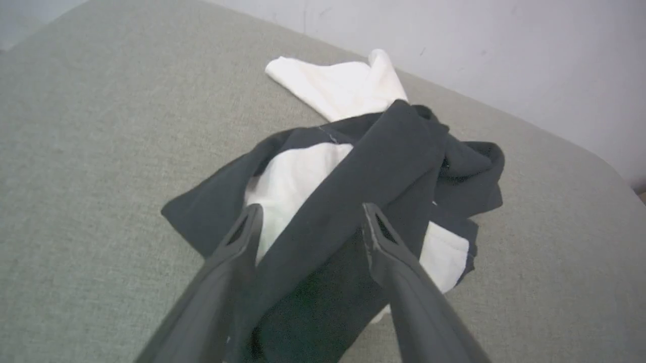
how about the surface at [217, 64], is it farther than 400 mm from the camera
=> no
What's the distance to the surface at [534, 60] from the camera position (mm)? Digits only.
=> 541
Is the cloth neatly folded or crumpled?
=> The cloth is crumpled in a loose heap.
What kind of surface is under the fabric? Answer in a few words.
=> A plain greyish-green surface
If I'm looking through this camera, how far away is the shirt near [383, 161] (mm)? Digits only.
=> 156
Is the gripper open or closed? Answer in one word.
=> Open
